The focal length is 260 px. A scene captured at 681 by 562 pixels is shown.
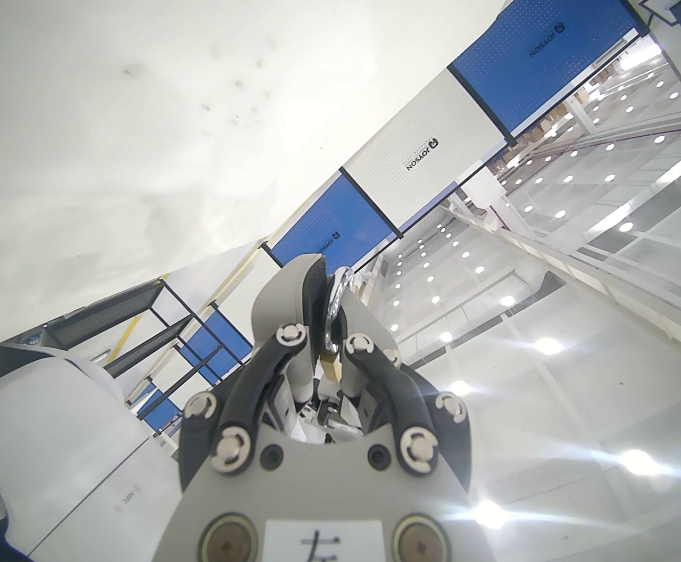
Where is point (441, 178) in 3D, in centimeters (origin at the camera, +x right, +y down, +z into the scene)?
(114.1, -107.4, 261.0)

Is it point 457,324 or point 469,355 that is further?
point 457,324

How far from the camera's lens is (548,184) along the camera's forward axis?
5.481 meters

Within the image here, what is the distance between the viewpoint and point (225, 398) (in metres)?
0.077

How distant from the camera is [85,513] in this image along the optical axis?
28.6 centimetres

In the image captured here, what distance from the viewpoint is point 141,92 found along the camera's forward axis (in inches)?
4.49

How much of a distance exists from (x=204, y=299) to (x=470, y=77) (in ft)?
13.320

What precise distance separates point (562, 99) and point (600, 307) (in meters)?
3.613

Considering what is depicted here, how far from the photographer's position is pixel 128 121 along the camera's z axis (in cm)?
12.2

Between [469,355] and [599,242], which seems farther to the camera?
[469,355]

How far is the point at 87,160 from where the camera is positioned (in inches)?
4.89

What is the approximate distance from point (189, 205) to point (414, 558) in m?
0.277

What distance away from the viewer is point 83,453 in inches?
12.33

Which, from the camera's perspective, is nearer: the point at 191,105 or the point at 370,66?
the point at 191,105

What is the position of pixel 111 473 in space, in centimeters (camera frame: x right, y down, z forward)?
(-30.6, 26.8, 32.5)

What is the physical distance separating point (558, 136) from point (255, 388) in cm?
793.3

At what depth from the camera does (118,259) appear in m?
0.233

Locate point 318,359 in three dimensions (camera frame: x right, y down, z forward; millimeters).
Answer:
(-6, 37, 121)

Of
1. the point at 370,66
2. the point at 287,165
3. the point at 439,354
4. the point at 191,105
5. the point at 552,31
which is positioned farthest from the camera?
the point at 439,354

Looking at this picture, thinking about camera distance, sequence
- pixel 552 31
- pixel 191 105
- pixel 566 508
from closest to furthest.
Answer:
pixel 191 105
pixel 552 31
pixel 566 508

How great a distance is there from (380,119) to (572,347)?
214.27 inches

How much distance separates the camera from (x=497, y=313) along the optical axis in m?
5.261

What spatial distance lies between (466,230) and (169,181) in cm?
779.5
